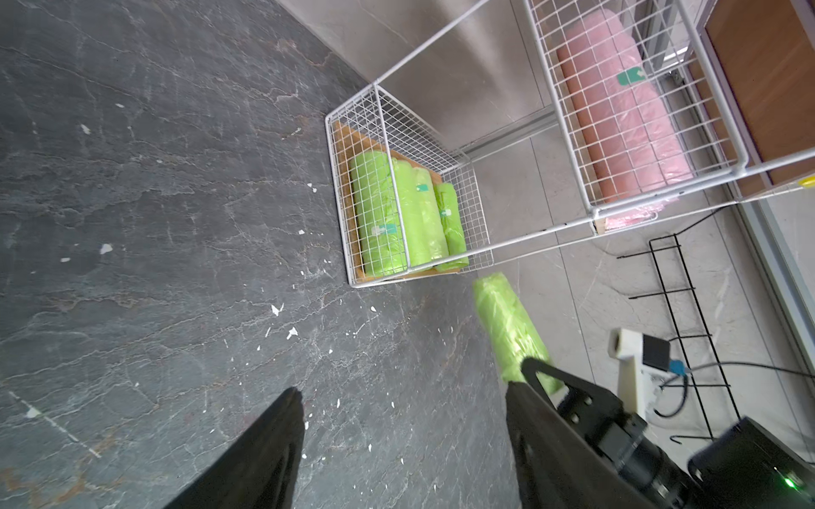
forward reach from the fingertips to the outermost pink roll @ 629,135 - 0.143 meters
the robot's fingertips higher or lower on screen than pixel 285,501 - higher
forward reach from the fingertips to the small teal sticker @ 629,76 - 0.167 meters
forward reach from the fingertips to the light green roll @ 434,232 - 0.298 meters
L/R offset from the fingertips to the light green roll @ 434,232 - right by 0.039 meters
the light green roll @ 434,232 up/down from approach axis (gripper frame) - down by 0.077 meters
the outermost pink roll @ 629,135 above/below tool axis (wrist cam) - up by 0.062 meters
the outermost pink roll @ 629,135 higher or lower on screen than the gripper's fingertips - higher
